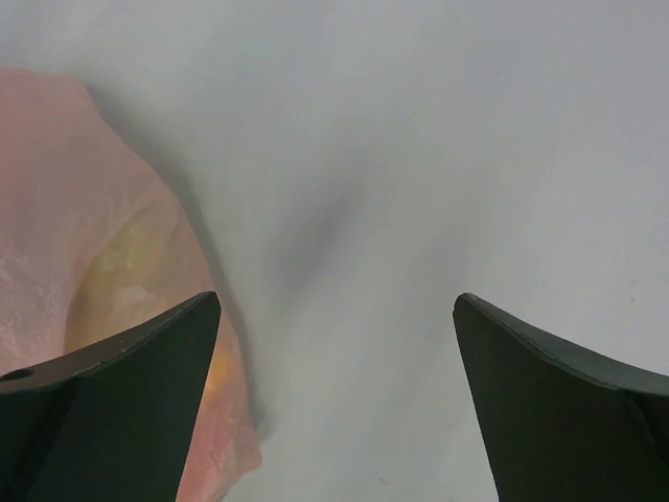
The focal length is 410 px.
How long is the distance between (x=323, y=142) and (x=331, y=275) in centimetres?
10.7

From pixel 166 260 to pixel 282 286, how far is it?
0.302 feet

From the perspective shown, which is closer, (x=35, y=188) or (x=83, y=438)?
(x=83, y=438)

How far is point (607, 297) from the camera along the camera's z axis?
358 mm

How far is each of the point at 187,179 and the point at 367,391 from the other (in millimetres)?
222

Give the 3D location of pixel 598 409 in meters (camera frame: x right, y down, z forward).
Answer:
(0.044, 0.027, 0.067)

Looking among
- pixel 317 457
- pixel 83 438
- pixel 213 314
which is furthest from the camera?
pixel 317 457

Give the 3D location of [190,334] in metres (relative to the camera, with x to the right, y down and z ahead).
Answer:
(-0.043, 0.026, 0.123)

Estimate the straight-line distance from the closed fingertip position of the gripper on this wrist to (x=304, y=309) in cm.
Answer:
18.5

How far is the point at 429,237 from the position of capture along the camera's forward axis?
342mm

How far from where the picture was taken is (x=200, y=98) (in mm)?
325

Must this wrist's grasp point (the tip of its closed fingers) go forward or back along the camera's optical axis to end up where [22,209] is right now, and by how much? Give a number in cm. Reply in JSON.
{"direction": "forward", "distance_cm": 4.7}

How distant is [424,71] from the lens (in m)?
0.343

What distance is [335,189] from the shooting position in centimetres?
33.4

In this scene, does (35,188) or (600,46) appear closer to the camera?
(35,188)

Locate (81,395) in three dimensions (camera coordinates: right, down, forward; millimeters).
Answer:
(-45, 26, 73)

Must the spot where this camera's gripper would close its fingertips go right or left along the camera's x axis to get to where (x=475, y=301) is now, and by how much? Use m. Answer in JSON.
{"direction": "right", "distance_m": 0.046}

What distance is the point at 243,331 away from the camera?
0.325 metres

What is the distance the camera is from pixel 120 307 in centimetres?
25.3

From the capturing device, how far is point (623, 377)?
74 millimetres

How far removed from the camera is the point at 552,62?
35.4 cm

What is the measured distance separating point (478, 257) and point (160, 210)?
24.9cm

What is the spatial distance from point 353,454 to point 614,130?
0.357 m

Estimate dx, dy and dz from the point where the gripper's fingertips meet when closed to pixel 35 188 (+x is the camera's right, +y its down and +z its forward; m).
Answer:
(-0.146, -0.046, 0.055)

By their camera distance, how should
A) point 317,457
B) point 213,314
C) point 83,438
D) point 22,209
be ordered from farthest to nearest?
point 317,457
point 22,209
point 213,314
point 83,438

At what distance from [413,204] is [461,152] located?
0.200 ft
